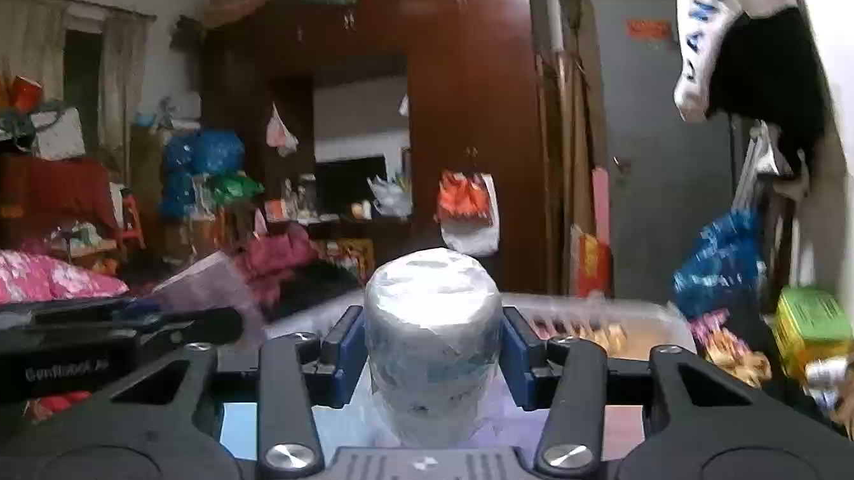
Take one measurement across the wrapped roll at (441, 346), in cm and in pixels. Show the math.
Actual size ≈ 3.8 cm
Endpoints: (368, 352), (498, 343)
Size in the image = √((498 - 368)² + (352 - 343)²) = 130 px
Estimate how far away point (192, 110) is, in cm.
358.9
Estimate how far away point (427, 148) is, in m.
2.727
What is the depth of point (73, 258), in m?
2.130
